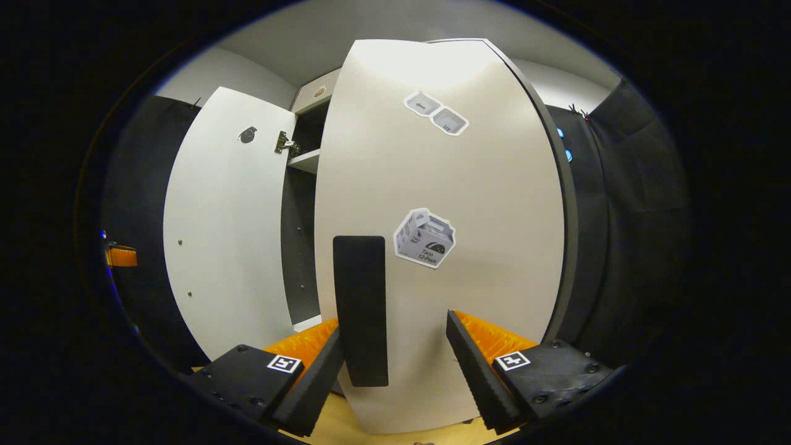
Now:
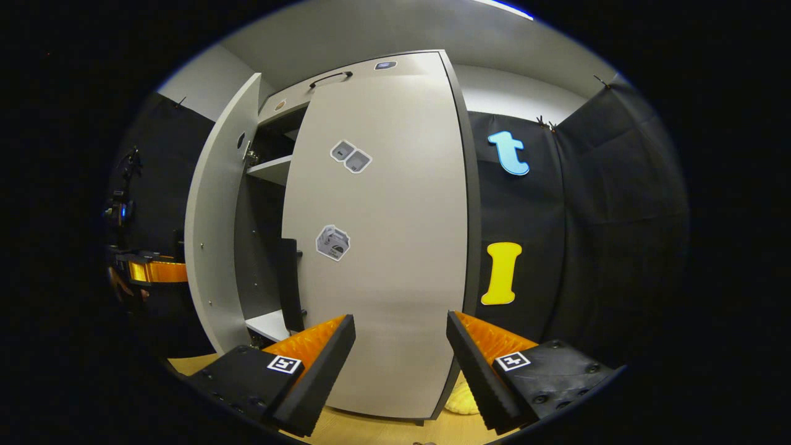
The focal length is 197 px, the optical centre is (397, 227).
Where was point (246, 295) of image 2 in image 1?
[292, 299]
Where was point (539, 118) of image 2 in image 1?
[571, 107]
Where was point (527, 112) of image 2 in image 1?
[558, 101]
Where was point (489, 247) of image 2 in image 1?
hidden
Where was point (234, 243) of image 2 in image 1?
[277, 243]
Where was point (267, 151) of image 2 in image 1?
[307, 141]
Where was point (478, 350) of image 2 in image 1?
on the gripper
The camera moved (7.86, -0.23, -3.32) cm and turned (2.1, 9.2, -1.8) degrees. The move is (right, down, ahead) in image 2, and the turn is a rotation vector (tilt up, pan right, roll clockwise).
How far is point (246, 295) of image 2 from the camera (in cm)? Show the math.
In image 1: (292, 299)
Lens distortion: too large to triangulate
Estimated depth ≈ 37.0 cm
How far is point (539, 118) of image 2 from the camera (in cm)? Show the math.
In image 1: (571, 107)
Lens distortion: too large to triangulate
Estimated depth ≈ 73.9 cm
